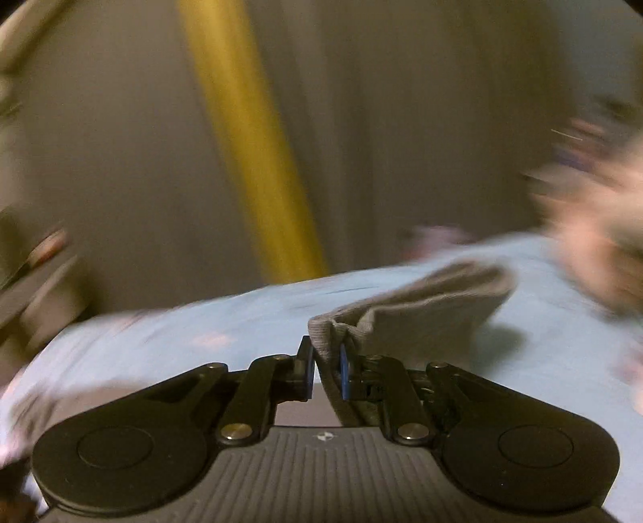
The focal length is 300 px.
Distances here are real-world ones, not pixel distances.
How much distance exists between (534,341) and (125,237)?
181.2 cm

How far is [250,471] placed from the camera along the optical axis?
4.5cm

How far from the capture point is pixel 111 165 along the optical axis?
1235 mm

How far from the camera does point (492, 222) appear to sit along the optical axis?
1153 millimetres

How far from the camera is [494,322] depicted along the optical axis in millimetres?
383

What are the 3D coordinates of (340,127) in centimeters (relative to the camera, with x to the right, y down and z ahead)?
(5.5, -59.1, 110.4)

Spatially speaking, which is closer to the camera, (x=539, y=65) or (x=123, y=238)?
(x=539, y=65)

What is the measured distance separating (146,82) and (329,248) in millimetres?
1218

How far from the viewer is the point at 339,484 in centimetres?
4.3

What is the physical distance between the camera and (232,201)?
126.3 centimetres

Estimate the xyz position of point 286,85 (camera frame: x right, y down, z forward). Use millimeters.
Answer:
(-165, -778, 1052)

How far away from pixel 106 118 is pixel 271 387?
1771mm

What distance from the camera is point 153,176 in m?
1.249

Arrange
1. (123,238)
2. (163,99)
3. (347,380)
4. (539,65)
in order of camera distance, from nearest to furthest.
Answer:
1. (347,380)
2. (539,65)
3. (163,99)
4. (123,238)

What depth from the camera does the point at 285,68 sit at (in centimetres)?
102.0

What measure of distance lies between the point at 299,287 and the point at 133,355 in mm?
414

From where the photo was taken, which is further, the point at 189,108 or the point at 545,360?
the point at 189,108

